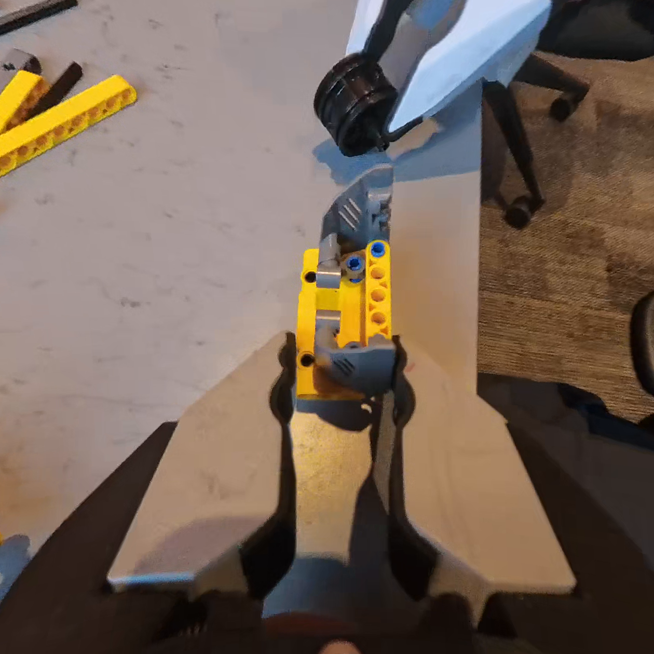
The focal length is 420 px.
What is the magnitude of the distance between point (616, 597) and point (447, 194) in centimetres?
17.3

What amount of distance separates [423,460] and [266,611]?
0.09m

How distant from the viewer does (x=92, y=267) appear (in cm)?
16.8

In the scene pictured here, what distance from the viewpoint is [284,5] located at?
0.769ft

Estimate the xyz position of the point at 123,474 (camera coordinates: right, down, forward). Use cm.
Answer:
(-3.9, 2.9, 7.9)

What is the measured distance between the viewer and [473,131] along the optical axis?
0.21m

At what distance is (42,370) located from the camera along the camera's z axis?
0.15 metres

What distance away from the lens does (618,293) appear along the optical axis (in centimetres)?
100.4

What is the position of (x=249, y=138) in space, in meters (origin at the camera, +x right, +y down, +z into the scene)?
(-0.034, -0.081, 0.200)

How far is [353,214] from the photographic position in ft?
0.47

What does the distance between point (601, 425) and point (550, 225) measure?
0.91 meters

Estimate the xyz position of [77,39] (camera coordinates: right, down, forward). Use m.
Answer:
(-0.112, -0.126, 0.212)

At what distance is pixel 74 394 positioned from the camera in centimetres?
14.8

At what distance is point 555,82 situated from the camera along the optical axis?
1086 millimetres

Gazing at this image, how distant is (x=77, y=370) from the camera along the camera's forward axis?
15.1cm

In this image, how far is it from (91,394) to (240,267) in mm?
72
